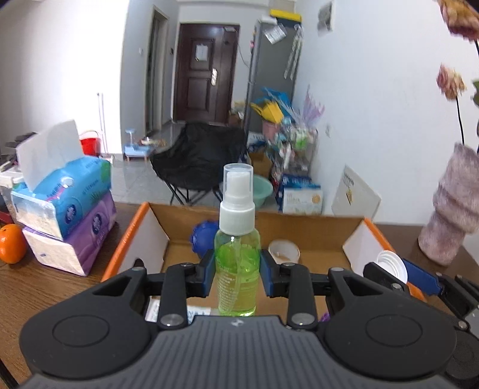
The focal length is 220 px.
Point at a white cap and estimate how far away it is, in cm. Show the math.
Position in the image: (236, 207)
Opposite edges: (236, 235), (238, 163)
Apparent size = √((238 − 236)² + (235 − 163)²) = 72 px
Real size ≈ 4.1 cm
Depth = focal length × real size / apparent size = 220 × 4.1 / 72 = 12.5 cm
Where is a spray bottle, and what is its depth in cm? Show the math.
Position in the image: (236, 239)
Opposite edges: (214, 239), (260, 239)
Apparent size = 260 − 214 = 46 px
Real size ≈ 2.8 cm
Depth = focal length × real size / apparent size = 220 × 2.8 / 46 = 13.4 cm
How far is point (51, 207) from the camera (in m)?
0.18
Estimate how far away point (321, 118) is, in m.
1.68
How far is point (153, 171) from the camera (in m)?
2.23
